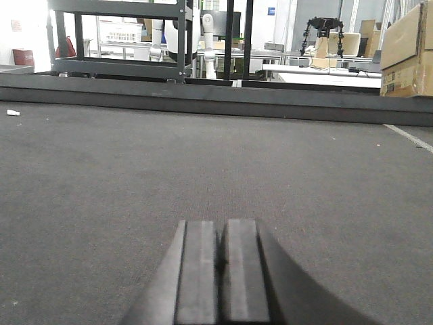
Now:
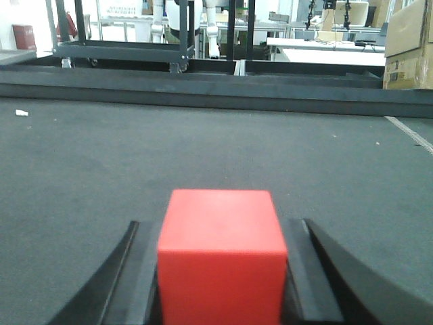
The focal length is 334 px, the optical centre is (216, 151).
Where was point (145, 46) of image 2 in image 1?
[143, 63]
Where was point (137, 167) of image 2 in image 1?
[130, 160]
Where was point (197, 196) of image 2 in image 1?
moved
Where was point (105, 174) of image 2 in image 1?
[95, 165]
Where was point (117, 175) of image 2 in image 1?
[108, 166]
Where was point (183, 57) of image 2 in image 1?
[180, 73]
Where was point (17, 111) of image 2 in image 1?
[8, 111]
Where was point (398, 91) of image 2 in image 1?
[396, 98]
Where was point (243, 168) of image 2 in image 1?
[241, 163]
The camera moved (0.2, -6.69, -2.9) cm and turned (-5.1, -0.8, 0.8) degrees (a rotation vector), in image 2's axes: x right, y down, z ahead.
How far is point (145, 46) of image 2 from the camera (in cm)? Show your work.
Match in image 1: (143, 63)
Lens distortion: small
Without the rotation = (143, 63) rotated by (5.1, 0.8, -0.8) degrees = (144, 32)
Shift in y = 32 − 46 = -14 px
Pixels from centre = 32 − 151 = -119 px
Depth = (focal length × move down − pixels from centre × move ahead) / shift = (334 × (-6.69) − (-119) × (-2.9)) / (-14) = (-2234.46 − 345.1) / (-14) = -2579.56 / (-14) = 184.3 cm
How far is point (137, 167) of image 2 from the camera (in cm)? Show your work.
Match in image 1: (130, 160)
Lens distortion: small
Without the rotation = (130, 160) rotated by (5.1, 0.8, -0.8) degrees = (135, 131)
Shift in y = 131 − 167 = -36 px
Pixels from centre = 131 − 151 = -20 px
Depth = (focal length × move down − pixels from centre × move ahead) / shift = (334 × (-6.69) − (-20) × (-2.9)) / (-36) = (-2234.46 − 58) / (-36) = -2292.46 / (-36) = 63.7 cm
